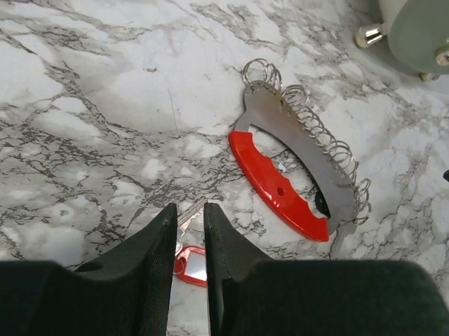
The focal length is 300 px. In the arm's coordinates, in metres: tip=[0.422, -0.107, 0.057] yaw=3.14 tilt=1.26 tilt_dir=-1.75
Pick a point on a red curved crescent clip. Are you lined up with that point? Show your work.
Red curved crescent clip: at (271, 185)
Spot straight below the gripper: (157, 223)
Gap right in the picture ≈ 0.087 m
Gap up in the picture ≈ 0.035 m
Picture right, in the arm's axes = (cos(yaw), sin(yaw)) = (cos(3.14), sin(3.14)) = (-1.000, 0.002)
Picture up, in the arm's axes = (-sin(yaw), cos(yaw)) = (-0.002, -1.000)
Move = gap right × picture right + gap up × picture up = 0.087 × (-1.000, 0.002) + 0.035 × (-0.002, -1.000) = (-0.087, -0.035) m
Goal = tip + move = (0.422, -0.107) + (-0.087, -0.035) = (0.335, -0.142) m
Length of the move = √((-0.087)² + (-0.035)²) = 0.094 m
Lined up (within 0.02 m)? 0.094 ≥ 0.02, so no
